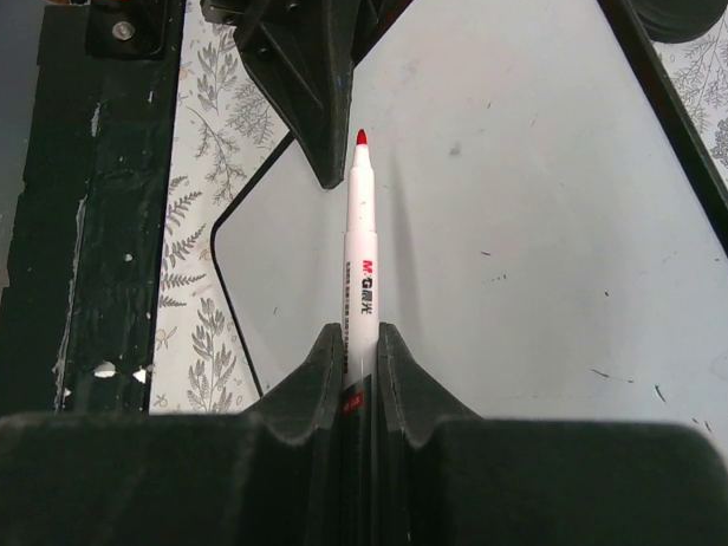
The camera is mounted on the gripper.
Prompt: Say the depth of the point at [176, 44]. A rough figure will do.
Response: About 429 mm

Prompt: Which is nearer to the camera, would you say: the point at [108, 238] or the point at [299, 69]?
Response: The point at [299, 69]

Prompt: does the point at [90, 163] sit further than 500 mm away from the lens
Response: No

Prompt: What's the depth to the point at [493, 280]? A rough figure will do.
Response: About 173 mm

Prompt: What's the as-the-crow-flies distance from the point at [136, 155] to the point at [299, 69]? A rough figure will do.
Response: About 253 mm

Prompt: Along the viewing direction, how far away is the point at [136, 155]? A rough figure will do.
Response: About 402 mm

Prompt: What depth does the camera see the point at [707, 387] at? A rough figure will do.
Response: About 124 mm

